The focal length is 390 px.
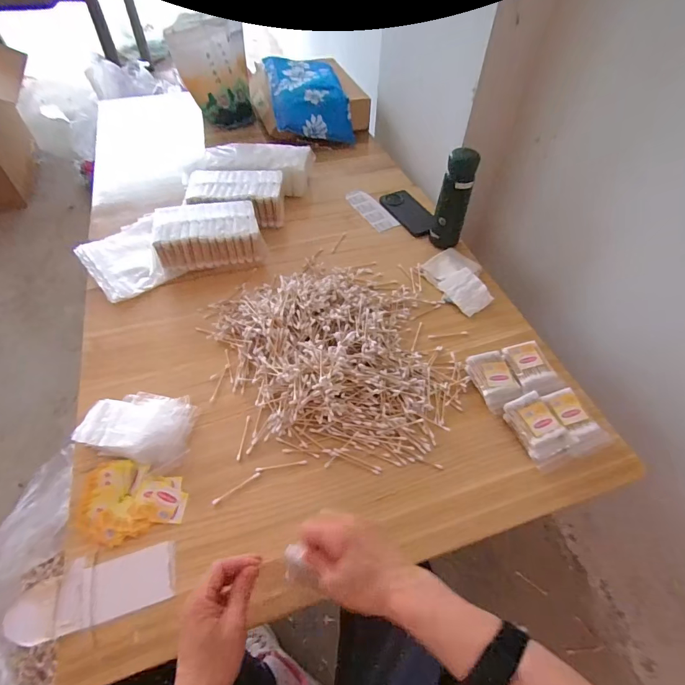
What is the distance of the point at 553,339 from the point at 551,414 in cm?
32.8

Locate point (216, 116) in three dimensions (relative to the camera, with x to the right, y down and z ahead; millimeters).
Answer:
(-347, -623, 1084)

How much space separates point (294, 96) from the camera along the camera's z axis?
3.304 ft

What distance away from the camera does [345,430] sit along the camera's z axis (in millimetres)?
559

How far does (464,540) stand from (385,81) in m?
1.126

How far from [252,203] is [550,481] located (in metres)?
0.702

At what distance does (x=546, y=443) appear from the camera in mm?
521

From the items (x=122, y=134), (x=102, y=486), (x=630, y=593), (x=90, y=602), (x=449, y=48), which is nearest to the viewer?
(x=90, y=602)

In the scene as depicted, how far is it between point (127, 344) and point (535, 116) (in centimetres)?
84.8

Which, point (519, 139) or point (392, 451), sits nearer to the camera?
point (392, 451)

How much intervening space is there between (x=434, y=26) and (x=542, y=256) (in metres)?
0.627

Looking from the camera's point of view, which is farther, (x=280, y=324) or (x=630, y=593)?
(x=630, y=593)

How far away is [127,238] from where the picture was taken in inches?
31.63

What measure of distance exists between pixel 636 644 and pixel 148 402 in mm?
948

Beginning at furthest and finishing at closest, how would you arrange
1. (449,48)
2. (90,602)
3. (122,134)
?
(122,134) → (449,48) → (90,602)

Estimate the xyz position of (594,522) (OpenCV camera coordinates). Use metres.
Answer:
(0.504, 0.359, 0.785)

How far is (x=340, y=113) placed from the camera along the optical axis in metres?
1.040

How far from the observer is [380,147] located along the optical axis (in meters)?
1.158

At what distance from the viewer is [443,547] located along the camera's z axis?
485 millimetres

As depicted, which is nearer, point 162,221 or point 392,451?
point 392,451

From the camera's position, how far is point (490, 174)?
32.71 inches

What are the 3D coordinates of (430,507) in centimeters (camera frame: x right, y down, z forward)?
(11.5, 21.4, 50.9)

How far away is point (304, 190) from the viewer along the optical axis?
3.024 feet
